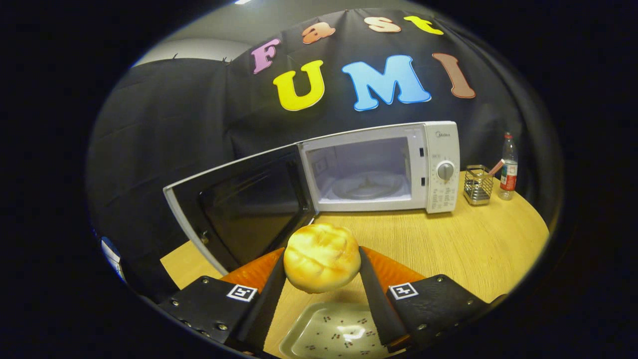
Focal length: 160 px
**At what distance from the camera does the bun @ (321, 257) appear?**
11.2cm.

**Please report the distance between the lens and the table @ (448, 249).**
22.0cm.

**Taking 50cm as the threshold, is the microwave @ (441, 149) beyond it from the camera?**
No.

